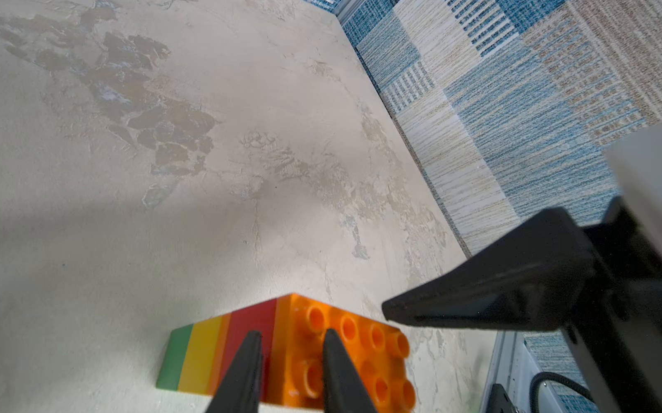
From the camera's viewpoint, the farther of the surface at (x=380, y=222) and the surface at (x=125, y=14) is the surface at (x=380, y=222).
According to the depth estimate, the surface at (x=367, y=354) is 107 millimeters from the camera.
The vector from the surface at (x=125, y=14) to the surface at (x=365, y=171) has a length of 342 millimeters.
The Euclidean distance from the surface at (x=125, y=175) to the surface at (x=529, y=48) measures 632 millimeters.
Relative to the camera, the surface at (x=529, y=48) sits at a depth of 512 millimeters.
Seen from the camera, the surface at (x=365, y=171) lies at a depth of 436 millimeters.
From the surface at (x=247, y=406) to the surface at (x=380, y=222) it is 358 millimeters.
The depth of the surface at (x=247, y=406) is 65 millimeters.
